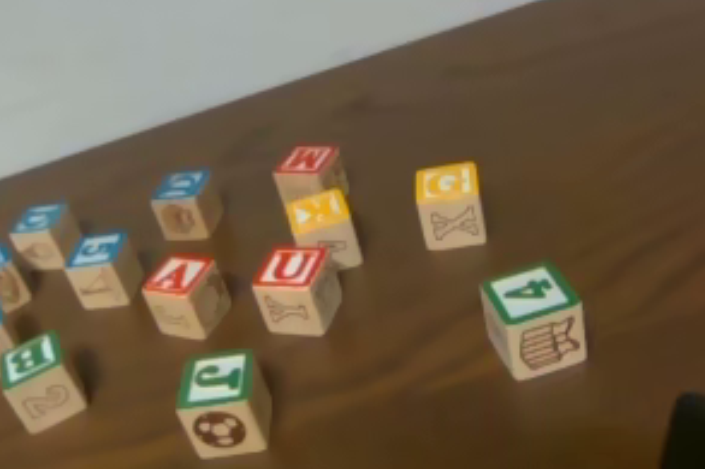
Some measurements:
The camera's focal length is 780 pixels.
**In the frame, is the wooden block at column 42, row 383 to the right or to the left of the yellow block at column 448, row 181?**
left

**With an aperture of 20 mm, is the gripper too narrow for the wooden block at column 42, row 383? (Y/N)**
Y

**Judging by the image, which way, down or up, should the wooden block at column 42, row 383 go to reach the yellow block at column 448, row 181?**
up

